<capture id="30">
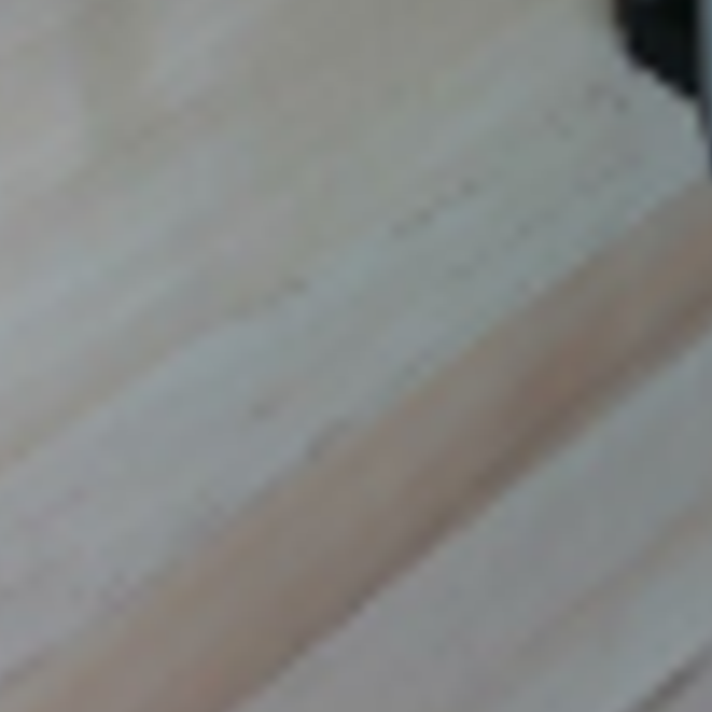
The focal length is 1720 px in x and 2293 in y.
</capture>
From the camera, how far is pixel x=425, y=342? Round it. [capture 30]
37 cm
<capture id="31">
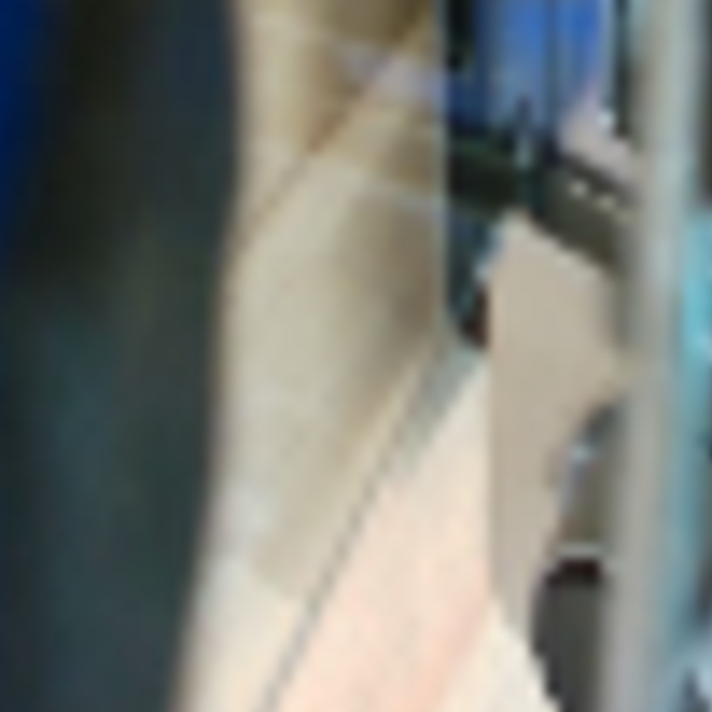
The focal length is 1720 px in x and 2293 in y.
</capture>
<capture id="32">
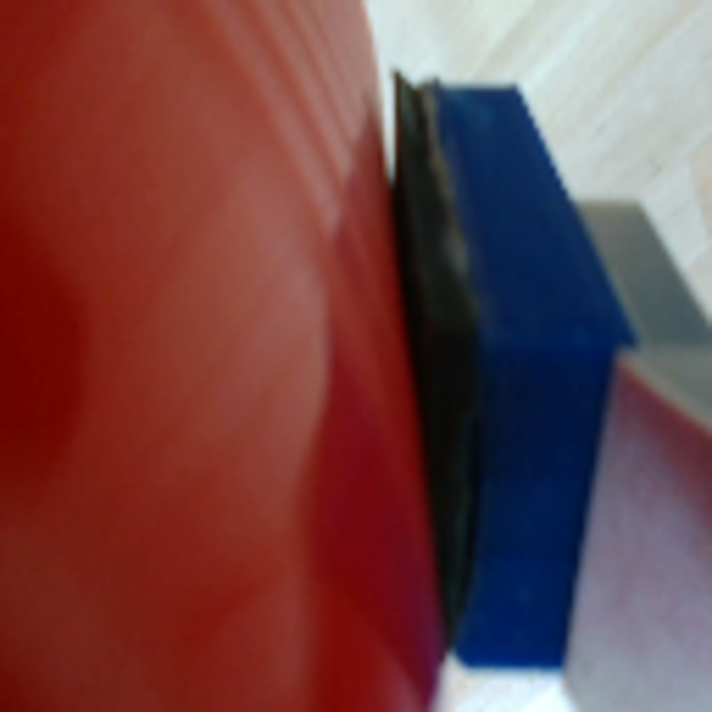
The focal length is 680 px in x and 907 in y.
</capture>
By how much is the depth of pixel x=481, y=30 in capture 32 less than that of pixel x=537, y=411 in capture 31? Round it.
4 cm
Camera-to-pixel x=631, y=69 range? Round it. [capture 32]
24 cm
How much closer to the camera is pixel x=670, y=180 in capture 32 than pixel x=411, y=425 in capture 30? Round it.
12 cm
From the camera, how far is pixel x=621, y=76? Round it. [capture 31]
25 cm
